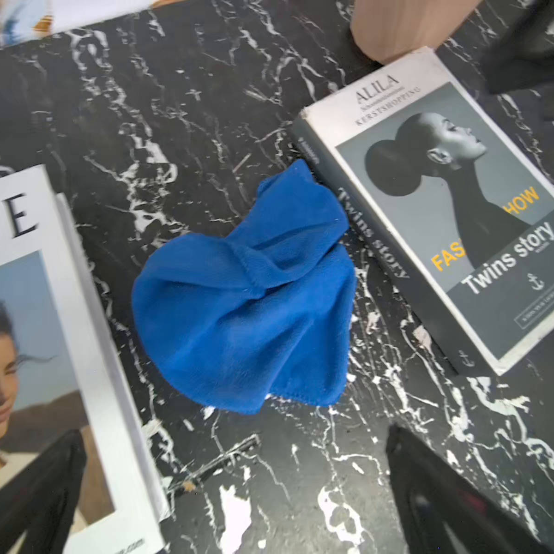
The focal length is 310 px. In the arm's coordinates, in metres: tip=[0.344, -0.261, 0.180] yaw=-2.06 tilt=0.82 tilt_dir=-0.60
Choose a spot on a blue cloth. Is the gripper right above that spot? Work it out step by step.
Blue cloth: pixel (247, 307)
Spot straight below the gripper: (219, 411)
Offset right in the image ≈ 0.019 m
Offset up in the image ≈ 0.071 m
Image right, in the arm's axes = (cos(yaw), sin(yaw)) = (cos(-2.06), sin(-2.06)) = (-0.470, -0.883)
Image up, in the arm's axes = (-sin(yaw), cos(yaw)) = (0.883, -0.470)
Move = offset right · image right + offset up · image up = 0.019 · (-0.470, -0.883) + 0.071 · (0.883, -0.470) = (0.054, -0.050) m
Target = tip + move = (0.344, -0.261) + (0.054, -0.050) = (0.398, -0.311) m
Length of the move = √(0.054² + (-0.050)²) = 0.074 m
Lined up (within 0.02 m)? 0.074 ≥ 0.02, so no
